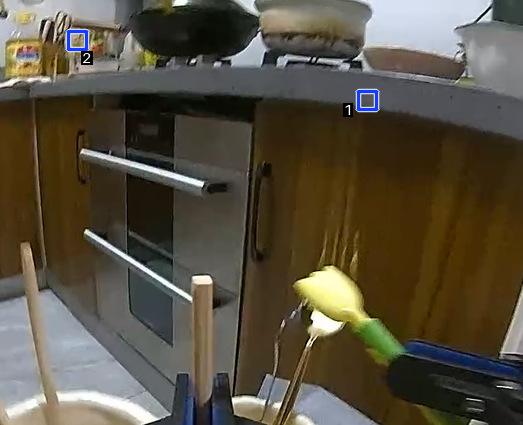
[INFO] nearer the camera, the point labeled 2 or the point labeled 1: The point labeled 1
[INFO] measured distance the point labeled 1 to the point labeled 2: 1.545 m
